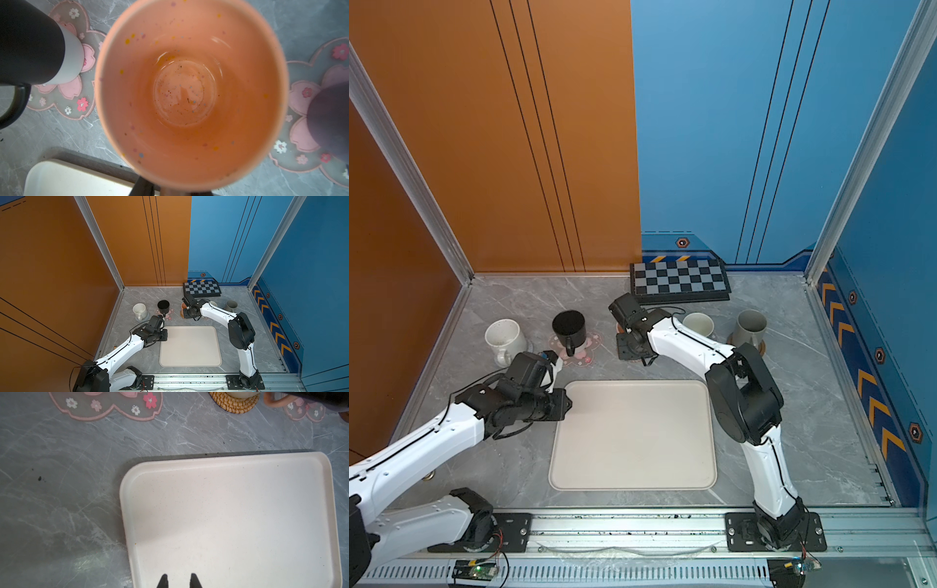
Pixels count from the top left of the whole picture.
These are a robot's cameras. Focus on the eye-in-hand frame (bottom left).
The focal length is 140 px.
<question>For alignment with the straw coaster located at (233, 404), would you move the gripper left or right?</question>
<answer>Right</answer>
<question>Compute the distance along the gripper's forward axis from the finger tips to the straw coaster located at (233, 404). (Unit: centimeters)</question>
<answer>18.0 centimeters</answer>
